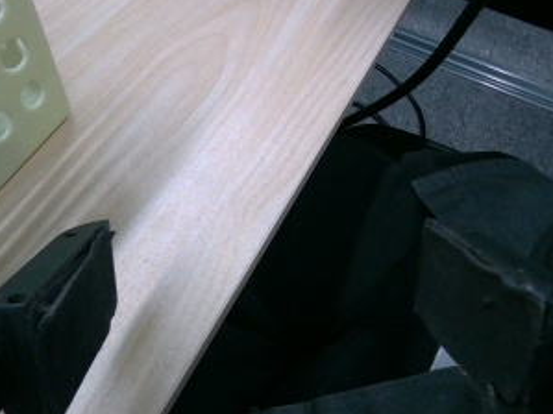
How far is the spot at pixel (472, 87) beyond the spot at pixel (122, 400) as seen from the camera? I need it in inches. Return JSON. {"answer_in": 35.4}
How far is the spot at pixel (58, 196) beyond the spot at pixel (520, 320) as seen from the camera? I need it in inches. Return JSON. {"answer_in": 2.3}
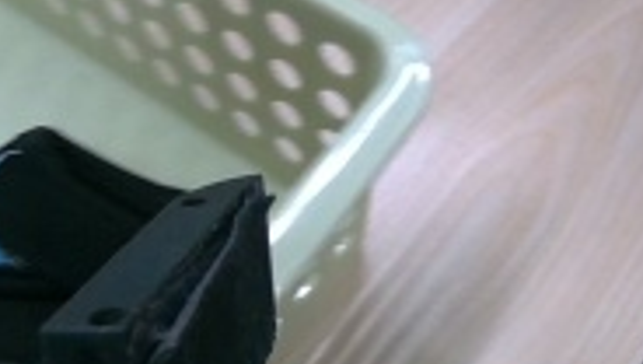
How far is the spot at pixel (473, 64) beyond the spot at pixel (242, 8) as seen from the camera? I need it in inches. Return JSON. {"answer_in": 3.0}
